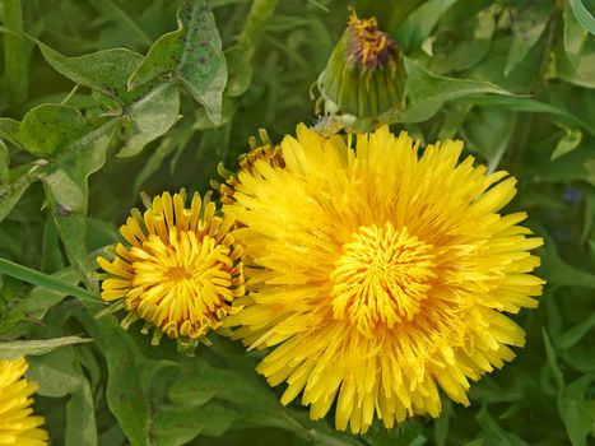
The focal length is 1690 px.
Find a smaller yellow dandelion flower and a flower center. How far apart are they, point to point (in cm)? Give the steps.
Smaller yellow dandelion flower: pixel (176, 269), depth ≈ 22.5 cm
Flower center: pixel (381, 277), depth ≈ 22.7 cm
Gap across the image ≈ 2.7 cm
Depth gap = 22.7 - 22.5 = 0.2 cm
Total distance = √(gap across the image² + depth gap²) = √(2.7² + 0.2²) = 2.7 cm
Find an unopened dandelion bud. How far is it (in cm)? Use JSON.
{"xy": [363, 77], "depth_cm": 22.3}
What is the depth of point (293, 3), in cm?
27.6
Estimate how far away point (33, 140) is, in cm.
23.1
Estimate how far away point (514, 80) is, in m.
0.26
